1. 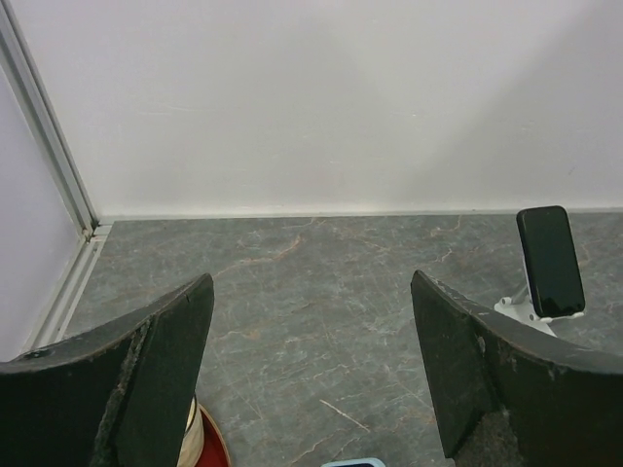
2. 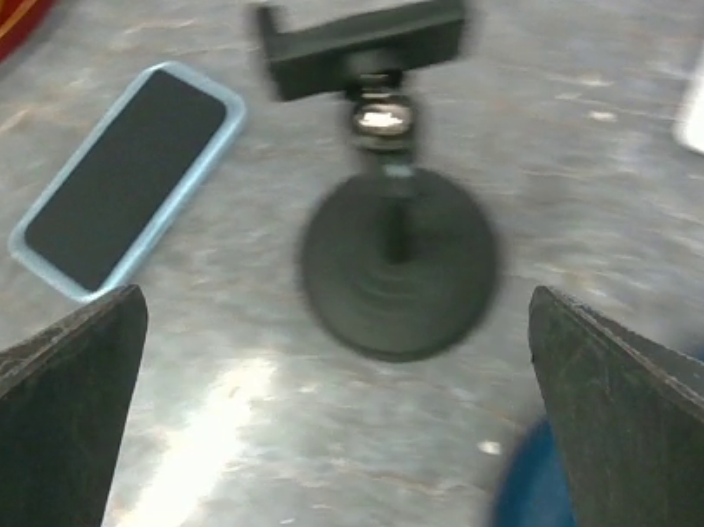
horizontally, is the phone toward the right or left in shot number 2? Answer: Left
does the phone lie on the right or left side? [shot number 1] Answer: Right
